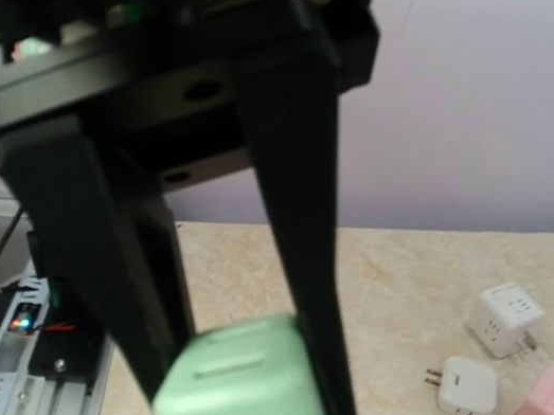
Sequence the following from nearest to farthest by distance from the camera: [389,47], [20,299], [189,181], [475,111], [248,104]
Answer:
[248,104] < [189,181] < [20,299] < [389,47] < [475,111]

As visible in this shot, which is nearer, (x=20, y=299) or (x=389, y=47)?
(x=20, y=299)

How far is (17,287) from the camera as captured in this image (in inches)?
23.26

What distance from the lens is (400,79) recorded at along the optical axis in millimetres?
675

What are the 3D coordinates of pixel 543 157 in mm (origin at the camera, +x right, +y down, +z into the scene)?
(396, -73, 751)

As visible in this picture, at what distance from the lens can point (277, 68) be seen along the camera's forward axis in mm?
96

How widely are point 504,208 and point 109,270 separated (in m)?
0.800

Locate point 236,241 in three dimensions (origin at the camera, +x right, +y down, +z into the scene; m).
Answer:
(-0.052, 0.045, 0.700)

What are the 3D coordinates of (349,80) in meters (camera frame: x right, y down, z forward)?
(0.019, -0.032, 0.136)

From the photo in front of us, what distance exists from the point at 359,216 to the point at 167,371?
70.9cm

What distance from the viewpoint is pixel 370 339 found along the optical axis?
1.898 feet

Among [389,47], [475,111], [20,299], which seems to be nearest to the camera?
[20,299]

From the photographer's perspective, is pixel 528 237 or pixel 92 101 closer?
pixel 92 101

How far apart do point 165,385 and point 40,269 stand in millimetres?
474

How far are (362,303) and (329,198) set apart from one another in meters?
0.545

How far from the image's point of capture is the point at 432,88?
2.244 feet

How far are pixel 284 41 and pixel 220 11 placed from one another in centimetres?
1.6

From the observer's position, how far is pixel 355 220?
2.623 ft

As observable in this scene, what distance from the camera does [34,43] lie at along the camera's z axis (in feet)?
0.325

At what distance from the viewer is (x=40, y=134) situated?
94 millimetres

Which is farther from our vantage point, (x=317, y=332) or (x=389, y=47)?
(x=389, y=47)

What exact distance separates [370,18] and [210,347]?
7.9 cm

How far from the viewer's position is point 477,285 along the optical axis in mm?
666
